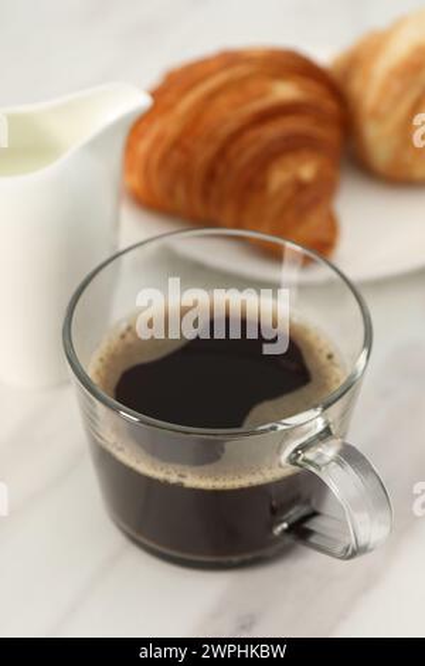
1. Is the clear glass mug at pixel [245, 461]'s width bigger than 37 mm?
yes
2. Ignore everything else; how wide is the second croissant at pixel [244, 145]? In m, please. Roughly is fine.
0.07 m
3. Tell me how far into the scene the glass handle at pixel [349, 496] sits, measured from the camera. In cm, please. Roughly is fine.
45 cm
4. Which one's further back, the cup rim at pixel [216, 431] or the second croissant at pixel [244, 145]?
the second croissant
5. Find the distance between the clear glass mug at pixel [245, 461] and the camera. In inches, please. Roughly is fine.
18 in
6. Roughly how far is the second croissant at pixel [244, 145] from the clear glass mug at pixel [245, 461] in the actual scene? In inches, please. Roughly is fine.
6 in
